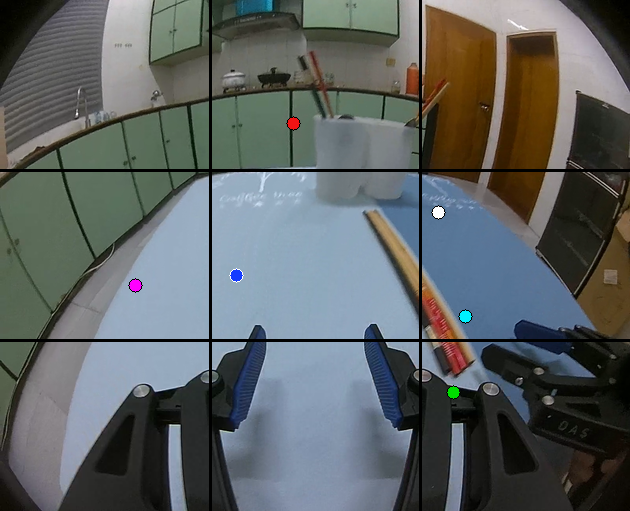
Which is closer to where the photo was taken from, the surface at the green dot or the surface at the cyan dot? surface at the green dot
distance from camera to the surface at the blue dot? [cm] 21.8
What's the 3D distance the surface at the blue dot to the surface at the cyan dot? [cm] 21.4
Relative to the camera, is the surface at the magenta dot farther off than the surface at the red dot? no
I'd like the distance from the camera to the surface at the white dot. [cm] 34.1
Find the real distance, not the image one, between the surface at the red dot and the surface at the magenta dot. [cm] 192.4
